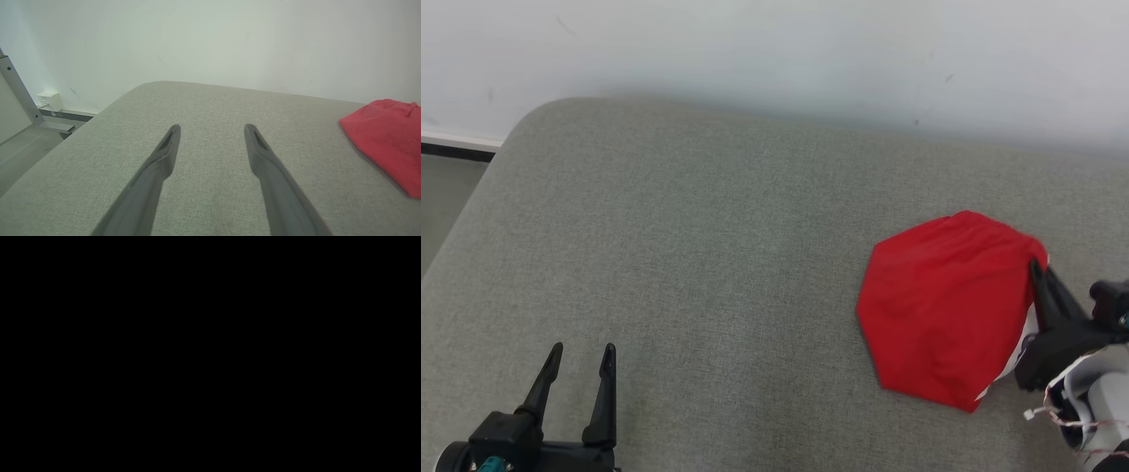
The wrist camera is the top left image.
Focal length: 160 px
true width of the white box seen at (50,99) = 9.2 cm
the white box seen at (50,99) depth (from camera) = 72.2 cm
